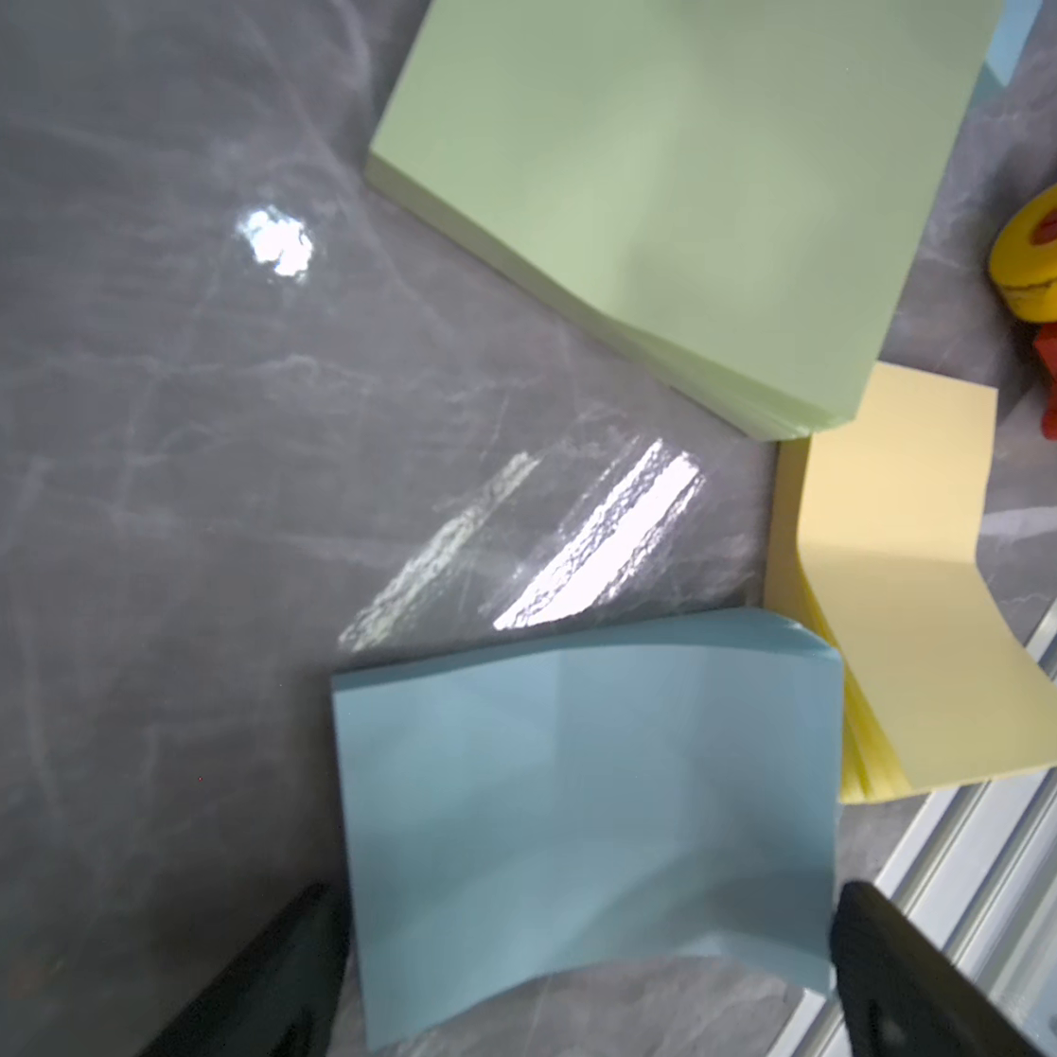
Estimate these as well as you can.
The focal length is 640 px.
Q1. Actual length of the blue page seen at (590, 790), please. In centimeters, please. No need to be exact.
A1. close to 7 centimeters

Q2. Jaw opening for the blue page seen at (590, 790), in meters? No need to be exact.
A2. My estimate is 0.05 meters.

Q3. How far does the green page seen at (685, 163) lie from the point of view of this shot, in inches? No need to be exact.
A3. It's roughly 4 inches from the lens.

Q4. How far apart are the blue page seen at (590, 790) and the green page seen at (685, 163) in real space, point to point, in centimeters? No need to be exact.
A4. Approximately 9 centimeters.

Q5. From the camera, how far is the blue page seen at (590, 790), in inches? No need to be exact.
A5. Looks like 4 inches.

